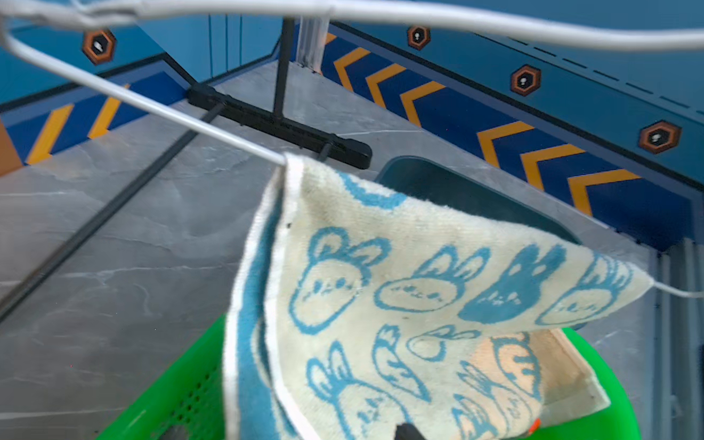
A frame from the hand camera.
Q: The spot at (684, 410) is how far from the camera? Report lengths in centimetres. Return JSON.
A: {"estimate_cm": 43.9}
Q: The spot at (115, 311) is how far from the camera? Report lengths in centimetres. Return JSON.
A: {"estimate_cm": 31.1}
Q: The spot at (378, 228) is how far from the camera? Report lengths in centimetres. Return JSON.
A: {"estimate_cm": 15.7}
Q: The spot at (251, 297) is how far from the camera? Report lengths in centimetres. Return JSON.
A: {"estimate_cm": 14.4}
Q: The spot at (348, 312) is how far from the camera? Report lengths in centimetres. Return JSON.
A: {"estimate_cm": 18.9}
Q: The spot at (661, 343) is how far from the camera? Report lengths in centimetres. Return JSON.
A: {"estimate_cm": 50.5}
